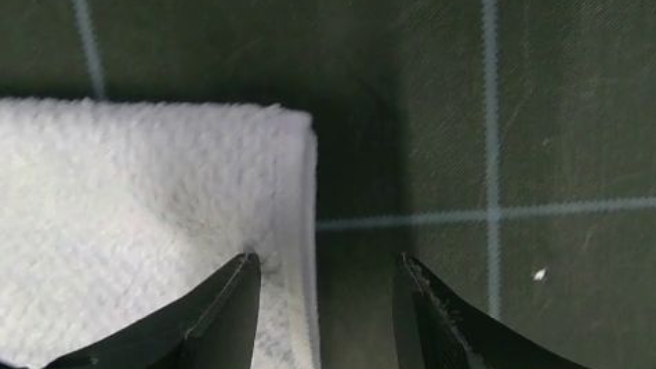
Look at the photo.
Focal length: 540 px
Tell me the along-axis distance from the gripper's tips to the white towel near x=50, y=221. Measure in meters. Something like 0.013 m.
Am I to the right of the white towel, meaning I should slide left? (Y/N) Y
